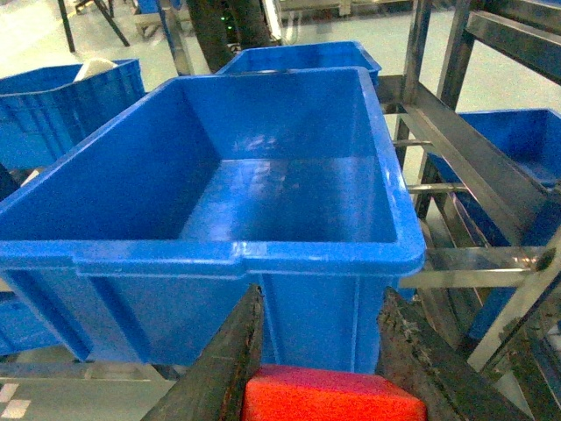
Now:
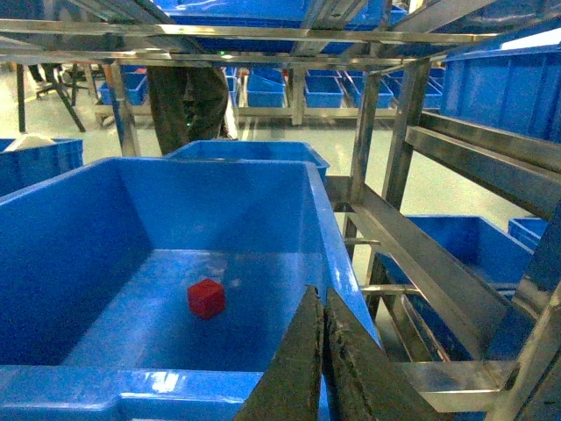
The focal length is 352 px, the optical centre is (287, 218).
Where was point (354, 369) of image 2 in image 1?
on the gripper
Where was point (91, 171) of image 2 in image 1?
[162, 93]
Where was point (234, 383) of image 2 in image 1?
[315, 248]
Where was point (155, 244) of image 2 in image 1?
[222, 155]
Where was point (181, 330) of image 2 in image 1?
[255, 226]
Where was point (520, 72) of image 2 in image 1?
out of view
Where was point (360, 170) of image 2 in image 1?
[415, 66]
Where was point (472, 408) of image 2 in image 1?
[504, 283]
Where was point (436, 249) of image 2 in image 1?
[487, 148]
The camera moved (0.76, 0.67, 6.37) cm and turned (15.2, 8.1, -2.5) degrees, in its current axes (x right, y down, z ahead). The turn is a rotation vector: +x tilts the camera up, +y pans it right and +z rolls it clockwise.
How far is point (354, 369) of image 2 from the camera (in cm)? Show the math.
Match in image 1: it moves with the camera, so can't triangulate
Estimated depth: about 6.9 cm
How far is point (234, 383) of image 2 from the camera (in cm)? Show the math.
Match in image 1: (315, 248)
Lens distortion: small
Without the rotation = (315, 248) rotated by (-15.2, -8.1, 2.5) degrees = (261, 347)
Shift in y = 347 - 383 = -36 px
Pixels from centre = 347 - 218 = 129 px
Depth = (focal length * move down - pixels from centre * move ahead) / shift = (352 * 0.67 - 129 * 6.37) / (-36) = (235.84 - 821.73) / (-36) = -585.89 / (-36) = 16.3 cm
